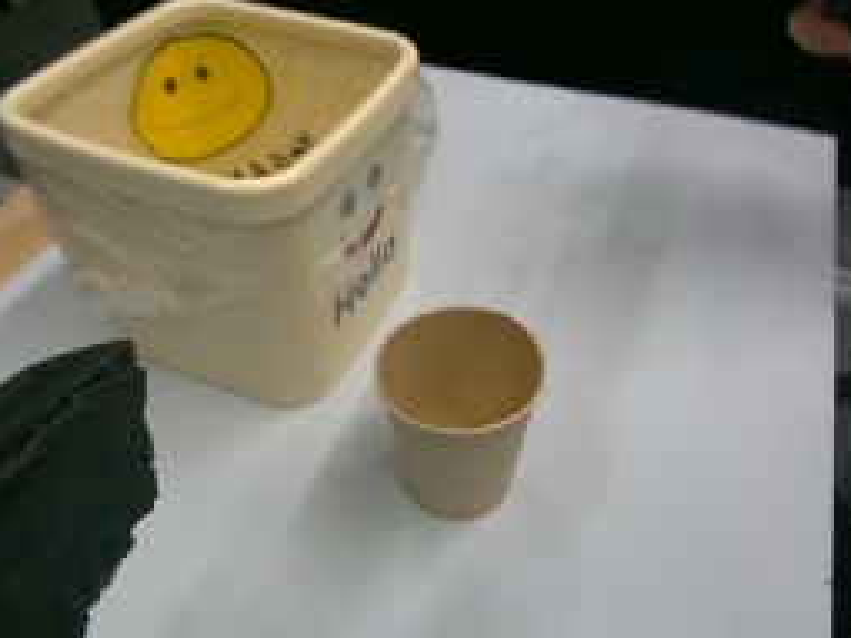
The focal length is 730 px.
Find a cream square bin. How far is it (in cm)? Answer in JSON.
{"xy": [235, 248], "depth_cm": 30.7}
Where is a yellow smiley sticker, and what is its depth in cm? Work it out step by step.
Position in the image: (205, 85)
Edges: (148, 145), (245, 48)
Size in the image = sqrt((245 - 148)^2 + (145 - 48)^2) = 137 px
True size: about 8.0 cm
Depth = focal length * true size / size in the image = 730 * 8.0 / 137 = 42.6 cm
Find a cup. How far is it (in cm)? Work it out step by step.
Position in the image: (462, 369)
Edges: (458, 308), (458, 519)
Size in the image = 519 - 308 = 211 px
True size: about 9.8 cm
Depth = focal length * true size / size in the image = 730 * 9.8 / 211 = 33.9 cm
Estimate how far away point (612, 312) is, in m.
0.443
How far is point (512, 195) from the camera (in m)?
0.527
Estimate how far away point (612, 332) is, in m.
0.432
